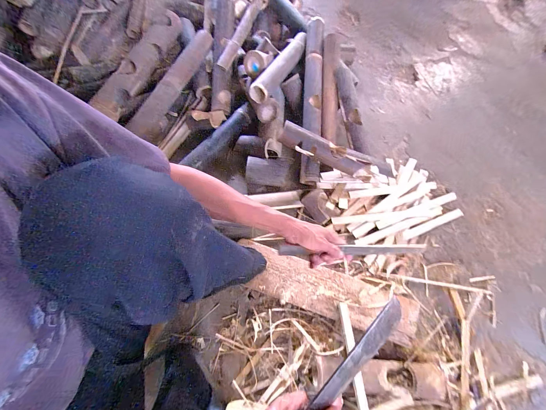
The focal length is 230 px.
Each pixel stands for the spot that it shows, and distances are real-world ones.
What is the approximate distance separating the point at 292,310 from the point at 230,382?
219 millimetres

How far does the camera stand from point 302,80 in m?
0.825

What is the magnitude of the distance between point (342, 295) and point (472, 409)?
1.278ft

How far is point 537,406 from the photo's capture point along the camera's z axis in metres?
0.577

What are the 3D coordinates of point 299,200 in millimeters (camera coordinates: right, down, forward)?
(85, -13, 746)

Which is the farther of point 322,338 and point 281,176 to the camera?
point 281,176

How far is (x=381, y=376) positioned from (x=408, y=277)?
276 mm

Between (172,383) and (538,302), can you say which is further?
(538,302)

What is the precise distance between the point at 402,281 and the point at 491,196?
0.484m

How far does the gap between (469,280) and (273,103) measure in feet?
2.646

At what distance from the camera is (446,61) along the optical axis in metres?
1.061

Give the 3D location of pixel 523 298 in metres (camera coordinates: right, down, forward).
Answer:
(0.737, 0.274, 0.674)

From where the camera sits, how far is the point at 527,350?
0.626 metres

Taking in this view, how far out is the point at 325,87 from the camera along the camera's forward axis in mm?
811

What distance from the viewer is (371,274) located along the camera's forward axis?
67.6 centimetres

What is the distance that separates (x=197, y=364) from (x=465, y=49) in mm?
1656

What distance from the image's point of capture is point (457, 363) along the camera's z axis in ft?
1.918

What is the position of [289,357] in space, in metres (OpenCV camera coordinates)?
(0.042, 0.387, 0.583)

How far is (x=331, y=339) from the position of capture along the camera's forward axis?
60.2cm

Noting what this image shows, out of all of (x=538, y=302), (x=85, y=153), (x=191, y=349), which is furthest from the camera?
(x=538, y=302)

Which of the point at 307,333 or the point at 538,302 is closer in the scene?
the point at 307,333

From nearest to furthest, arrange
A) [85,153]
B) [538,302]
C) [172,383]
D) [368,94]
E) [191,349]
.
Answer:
[85,153], [172,383], [191,349], [538,302], [368,94]

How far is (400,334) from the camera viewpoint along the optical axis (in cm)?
58.2
